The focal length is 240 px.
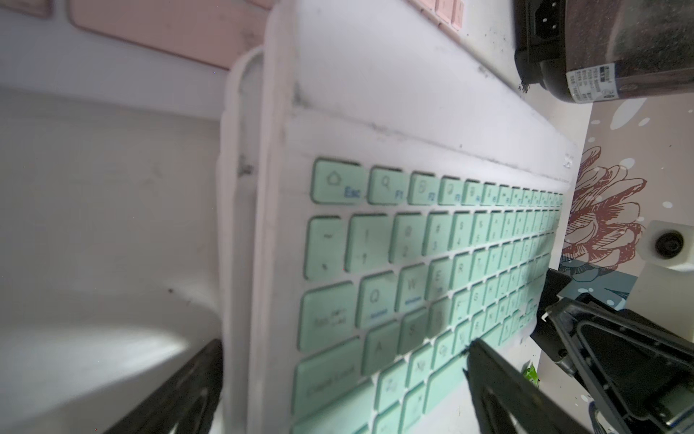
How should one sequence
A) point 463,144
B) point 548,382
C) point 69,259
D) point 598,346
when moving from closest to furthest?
1. point 69,259
2. point 463,144
3. point 598,346
4. point 548,382

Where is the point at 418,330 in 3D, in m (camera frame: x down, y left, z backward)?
(0.045, -0.030, -0.100)

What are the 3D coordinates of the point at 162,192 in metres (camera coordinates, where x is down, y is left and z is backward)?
(-0.006, 0.057, -0.076)

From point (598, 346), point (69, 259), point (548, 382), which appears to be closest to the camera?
point (69, 259)

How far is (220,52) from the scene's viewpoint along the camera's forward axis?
0.077 m

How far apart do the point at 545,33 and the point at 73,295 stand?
294mm

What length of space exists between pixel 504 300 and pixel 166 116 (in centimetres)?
19.7

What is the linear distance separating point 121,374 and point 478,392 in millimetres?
120

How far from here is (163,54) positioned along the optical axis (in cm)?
6.9

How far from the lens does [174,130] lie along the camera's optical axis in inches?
2.94

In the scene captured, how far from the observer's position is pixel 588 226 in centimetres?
49.6

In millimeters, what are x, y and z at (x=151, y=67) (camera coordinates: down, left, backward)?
(-38, 54, -68)

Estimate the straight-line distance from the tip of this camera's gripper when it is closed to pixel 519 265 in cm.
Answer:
13.9

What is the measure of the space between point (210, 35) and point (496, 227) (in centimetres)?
14.4

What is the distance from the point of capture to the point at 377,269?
0.080m

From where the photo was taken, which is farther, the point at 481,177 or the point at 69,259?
the point at 481,177

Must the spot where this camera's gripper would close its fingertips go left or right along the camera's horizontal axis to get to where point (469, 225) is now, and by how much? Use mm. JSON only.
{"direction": "right", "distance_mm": 55}

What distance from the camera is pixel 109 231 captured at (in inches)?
2.75

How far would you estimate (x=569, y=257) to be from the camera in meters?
0.525

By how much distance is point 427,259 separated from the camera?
0.094 meters

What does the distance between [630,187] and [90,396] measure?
71.3 centimetres

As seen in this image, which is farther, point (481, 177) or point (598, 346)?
point (598, 346)

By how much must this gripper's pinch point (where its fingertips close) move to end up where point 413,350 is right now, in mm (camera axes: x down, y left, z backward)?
(3, -28, -5)

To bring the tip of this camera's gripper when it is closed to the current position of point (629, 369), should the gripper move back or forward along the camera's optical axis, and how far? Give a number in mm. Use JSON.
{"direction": "forward", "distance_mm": 54}

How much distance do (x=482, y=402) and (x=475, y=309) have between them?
0.053 meters

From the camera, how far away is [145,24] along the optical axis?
0.213 feet
